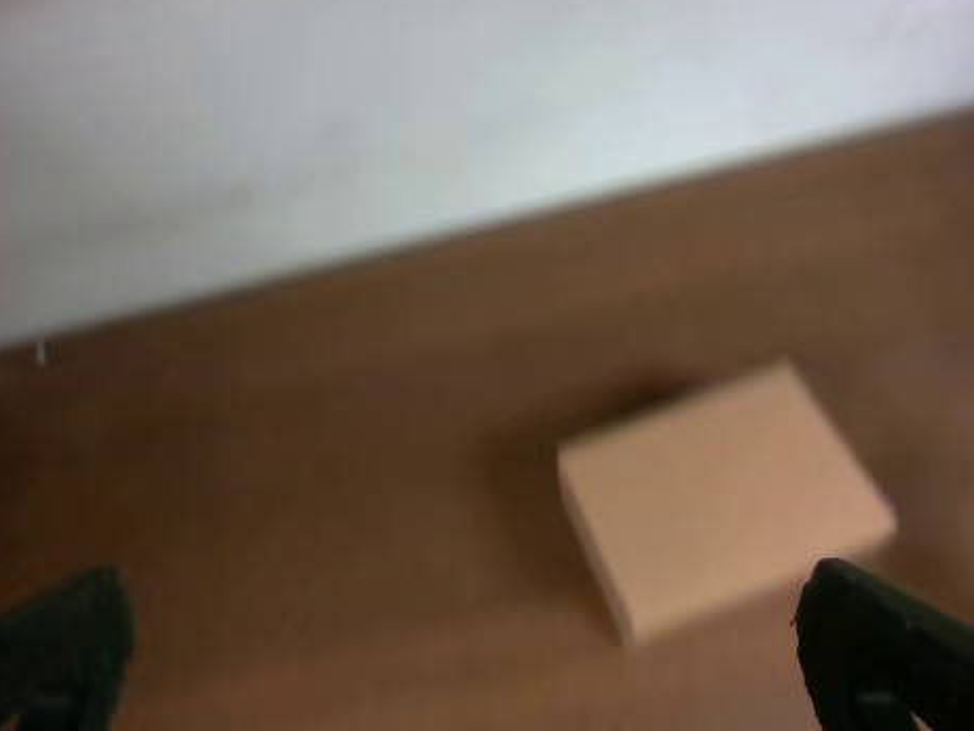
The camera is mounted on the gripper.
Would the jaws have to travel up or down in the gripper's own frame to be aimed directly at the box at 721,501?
It's down.
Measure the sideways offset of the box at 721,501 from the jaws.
It comes to 7 inches right.
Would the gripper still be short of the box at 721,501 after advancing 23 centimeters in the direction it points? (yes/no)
Yes
